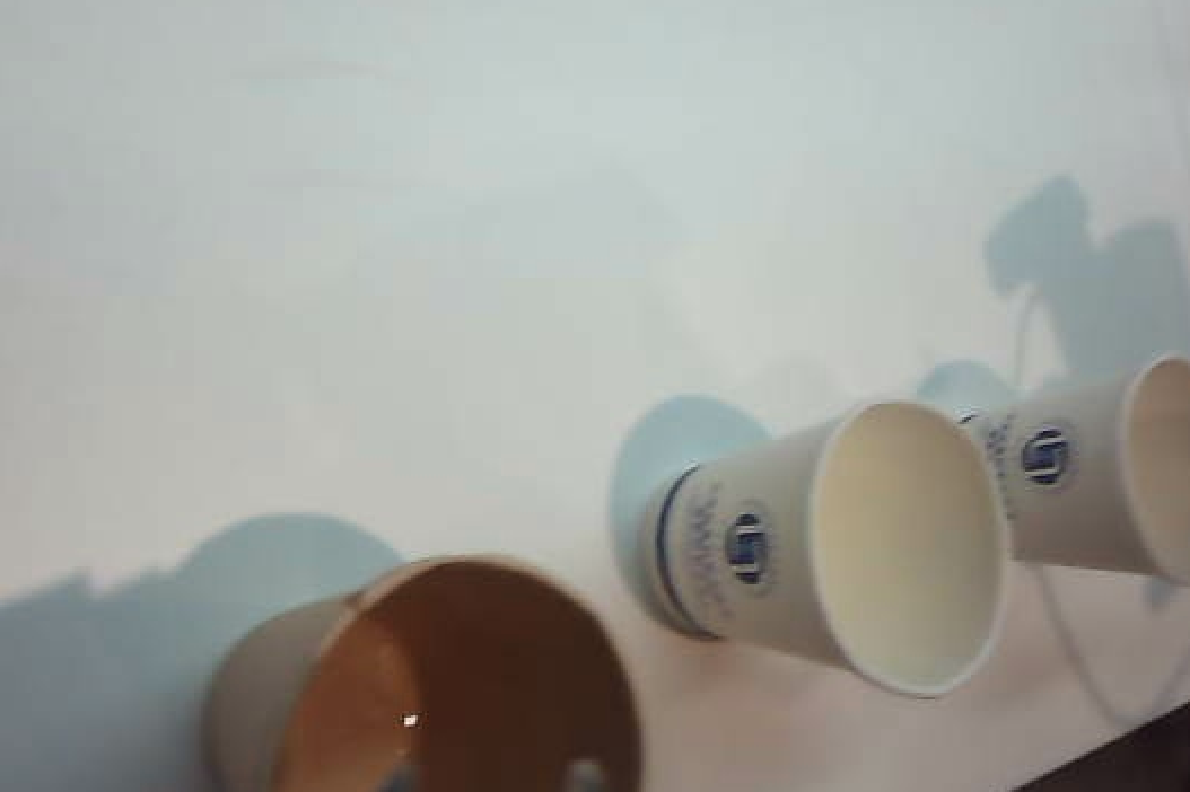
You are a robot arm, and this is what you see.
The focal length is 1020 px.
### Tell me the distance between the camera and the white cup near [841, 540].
28.1cm

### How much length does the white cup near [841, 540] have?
9.4cm

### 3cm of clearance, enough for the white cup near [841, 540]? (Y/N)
N

